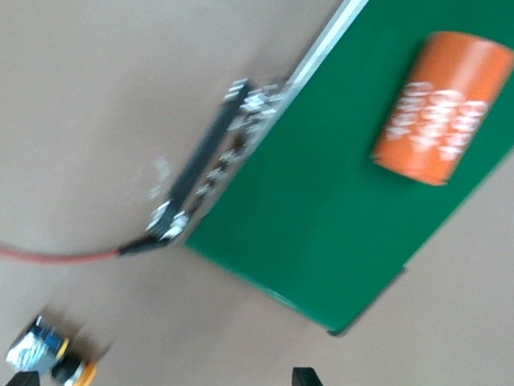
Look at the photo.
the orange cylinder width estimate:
5 cm
